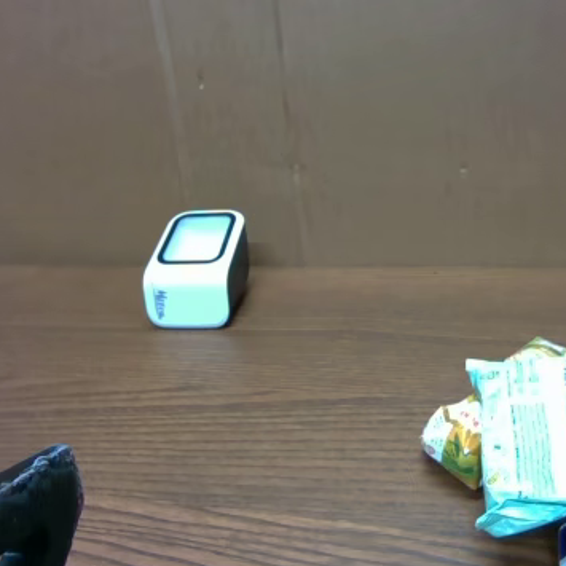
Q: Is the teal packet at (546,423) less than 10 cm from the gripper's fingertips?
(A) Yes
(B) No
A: (B) No
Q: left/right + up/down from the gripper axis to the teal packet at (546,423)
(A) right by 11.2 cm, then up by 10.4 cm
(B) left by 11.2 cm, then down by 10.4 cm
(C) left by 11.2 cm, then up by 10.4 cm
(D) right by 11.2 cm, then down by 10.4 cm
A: (D) right by 11.2 cm, then down by 10.4 cm
